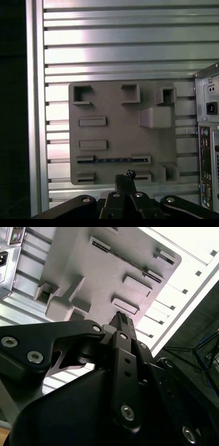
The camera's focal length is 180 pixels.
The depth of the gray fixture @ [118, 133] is 36.7 cm.
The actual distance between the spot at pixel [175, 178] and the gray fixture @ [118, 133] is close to 13.8 cm.
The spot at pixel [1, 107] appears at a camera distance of 118.3 cm.
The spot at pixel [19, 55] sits 119.8 cm from the camera.
